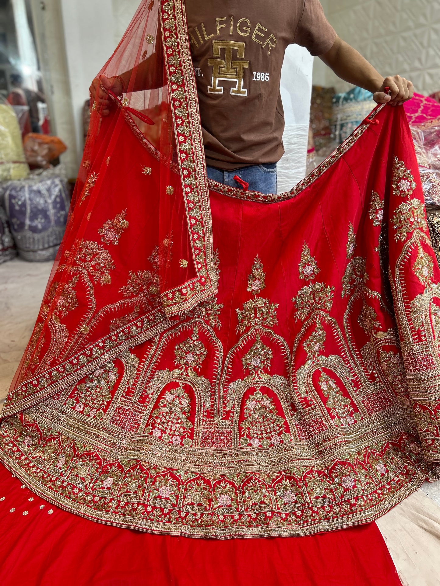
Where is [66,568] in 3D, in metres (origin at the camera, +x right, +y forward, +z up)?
(-0.34, 0.87, -0.62)

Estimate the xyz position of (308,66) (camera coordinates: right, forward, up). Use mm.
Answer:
(488, 2150, 1255)

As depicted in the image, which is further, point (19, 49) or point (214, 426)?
point (19, 49)

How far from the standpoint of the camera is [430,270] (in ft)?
4.07

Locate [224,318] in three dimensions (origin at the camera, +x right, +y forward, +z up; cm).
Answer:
(1, 132, -9)

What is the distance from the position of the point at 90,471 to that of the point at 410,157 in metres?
1.36

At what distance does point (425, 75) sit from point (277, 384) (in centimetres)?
317

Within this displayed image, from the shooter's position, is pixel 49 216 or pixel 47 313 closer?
pixel 47 313

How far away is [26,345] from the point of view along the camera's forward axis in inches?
76.4

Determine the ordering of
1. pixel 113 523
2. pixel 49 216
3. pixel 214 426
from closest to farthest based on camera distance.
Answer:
pixel 113 523
pixel 214 426
pixel 49 216

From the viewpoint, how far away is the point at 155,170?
1.29m

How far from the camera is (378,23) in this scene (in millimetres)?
3486

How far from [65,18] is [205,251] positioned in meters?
3.55

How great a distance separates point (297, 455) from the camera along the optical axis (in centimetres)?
110

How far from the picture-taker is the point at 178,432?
116cm

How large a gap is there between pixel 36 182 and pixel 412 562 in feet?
11.4

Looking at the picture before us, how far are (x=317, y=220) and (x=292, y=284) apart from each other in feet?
0.77

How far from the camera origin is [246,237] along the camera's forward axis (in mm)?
1313

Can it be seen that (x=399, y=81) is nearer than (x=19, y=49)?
Yes

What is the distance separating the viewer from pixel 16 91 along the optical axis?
3742mm

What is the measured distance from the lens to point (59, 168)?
3629mm

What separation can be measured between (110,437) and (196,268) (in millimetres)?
570

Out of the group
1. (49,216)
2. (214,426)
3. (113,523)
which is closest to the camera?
(113,523)
